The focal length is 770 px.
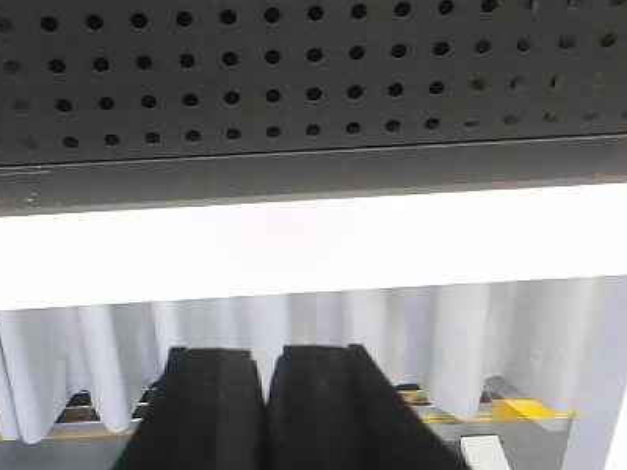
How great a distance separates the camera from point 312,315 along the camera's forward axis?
1.256m

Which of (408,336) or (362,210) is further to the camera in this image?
(408,336)

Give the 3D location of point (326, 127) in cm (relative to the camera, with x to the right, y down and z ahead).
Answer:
(0.5, -4.3, 31.1)

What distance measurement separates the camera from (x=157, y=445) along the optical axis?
0.295ft

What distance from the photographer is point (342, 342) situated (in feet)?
4.096

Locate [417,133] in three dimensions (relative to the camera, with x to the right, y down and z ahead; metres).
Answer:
(0.042, -0.041, 0.316)

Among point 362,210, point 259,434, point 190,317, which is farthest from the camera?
point 190,317

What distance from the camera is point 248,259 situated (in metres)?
0.317

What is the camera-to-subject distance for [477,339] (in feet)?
4.223

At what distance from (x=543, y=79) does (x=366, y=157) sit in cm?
7.5

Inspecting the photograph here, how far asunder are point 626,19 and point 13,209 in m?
0.251

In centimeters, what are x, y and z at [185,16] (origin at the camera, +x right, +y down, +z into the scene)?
(-4.7, -8.0, 27.9)

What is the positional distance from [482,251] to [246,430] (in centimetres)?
24.5

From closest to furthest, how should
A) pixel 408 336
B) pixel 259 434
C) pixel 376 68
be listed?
pixel 259 434 → pixel 376 68 → pixel 408 336

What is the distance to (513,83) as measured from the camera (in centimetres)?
31.3

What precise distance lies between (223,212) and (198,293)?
36 mm

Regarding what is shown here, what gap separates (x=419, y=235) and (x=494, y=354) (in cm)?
108.8

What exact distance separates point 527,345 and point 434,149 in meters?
1.113

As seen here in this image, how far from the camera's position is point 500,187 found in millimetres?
336

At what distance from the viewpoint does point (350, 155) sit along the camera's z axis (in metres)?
0.320

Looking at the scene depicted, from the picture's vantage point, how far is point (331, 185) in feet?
1.074

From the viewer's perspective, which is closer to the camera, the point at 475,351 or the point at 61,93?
the point at 61,93

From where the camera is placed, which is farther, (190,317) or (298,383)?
(190,317)
